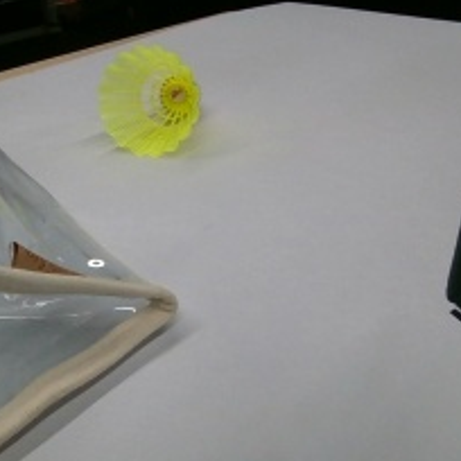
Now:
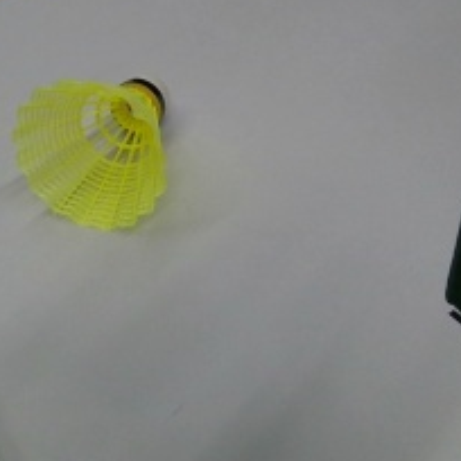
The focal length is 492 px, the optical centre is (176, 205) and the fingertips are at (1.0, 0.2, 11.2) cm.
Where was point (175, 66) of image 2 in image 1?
[208, 85]
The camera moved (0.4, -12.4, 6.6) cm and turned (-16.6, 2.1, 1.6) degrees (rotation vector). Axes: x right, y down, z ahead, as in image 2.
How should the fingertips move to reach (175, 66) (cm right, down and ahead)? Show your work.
Match in image 1: (208, 85)
Lens distortion: small
With the camera's turn undone = (208, 85) rotated by (16.6, -2.1, -1.6) degrees = (187, -83)
Disparity in y = -83 − 66 = -149 px
Pixels from centre = -83 − 205 = -288 px
Depth = (focal length × move down − pixels from centre × move ahead) ÷ disparity = (492 × (-12.4) − (-288) × 6.6) ÷ (-149) = (-6100.8 − (-1900.8)) ÷ (-149) = -4200 ÷ (-149) = 28.2 cm
Right of the camera = (x − centre x) × depth ÷ focal length = (175 − 176) × 28.2 ÷ 492 = -0.1 cm
Down from the camera = (y − centre y) × depth ÷ focal length = (66 − 205) × 28.2 ÷ 492 = -8.0 cm
Offset = (right, down, depth) − fingertips = (-0.1, -8.0, 28.2) − (1.0, 0.2, 11.2) = (-1.1, -8.2, 17.0) cm
Between the fingers? no
